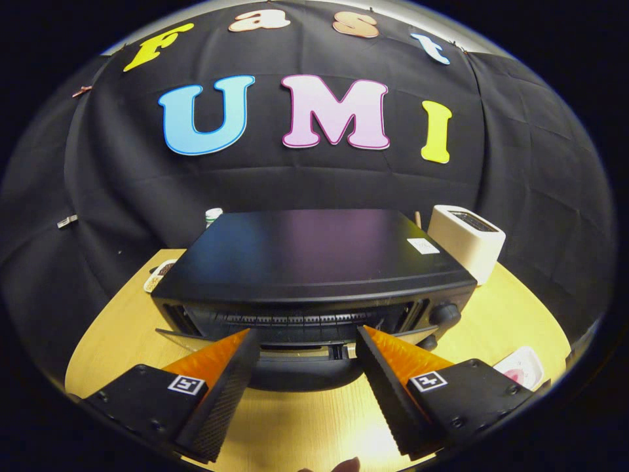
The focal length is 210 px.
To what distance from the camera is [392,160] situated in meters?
0.680

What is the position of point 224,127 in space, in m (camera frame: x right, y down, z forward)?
(-0.277, -0.393, 0.549)

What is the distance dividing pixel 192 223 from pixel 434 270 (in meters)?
0.732

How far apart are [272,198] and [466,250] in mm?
585

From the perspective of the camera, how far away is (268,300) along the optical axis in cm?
16.4

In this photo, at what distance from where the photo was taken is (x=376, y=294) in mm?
171

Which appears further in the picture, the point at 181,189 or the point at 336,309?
the point at 181,189

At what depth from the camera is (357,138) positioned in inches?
24.72

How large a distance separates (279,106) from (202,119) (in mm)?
248

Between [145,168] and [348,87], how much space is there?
75.5 cm

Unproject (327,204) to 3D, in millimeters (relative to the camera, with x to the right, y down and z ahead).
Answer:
(43, -121, 719)

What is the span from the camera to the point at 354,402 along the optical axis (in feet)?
0.683

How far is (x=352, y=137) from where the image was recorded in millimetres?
624

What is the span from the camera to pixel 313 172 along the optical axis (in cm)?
66.4

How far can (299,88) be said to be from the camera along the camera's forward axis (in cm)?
52.3

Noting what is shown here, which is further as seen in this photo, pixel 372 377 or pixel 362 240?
pixel 362 240

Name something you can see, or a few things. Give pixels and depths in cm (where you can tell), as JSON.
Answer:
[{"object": "small white tray", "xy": [519, 367]}, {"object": "small dish", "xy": [159, 275]}, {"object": "control knob", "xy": [445, 314], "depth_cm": 18.7}, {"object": "white toaster", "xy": [467, 239], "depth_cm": 40.5}, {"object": "black toaster oven", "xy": [310, 262], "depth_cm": 21.6}, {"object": "light wooden worktop", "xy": [493, 314]}]

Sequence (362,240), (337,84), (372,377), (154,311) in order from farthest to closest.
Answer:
(337,84)
(154,311)
(362,240)
(372,377)
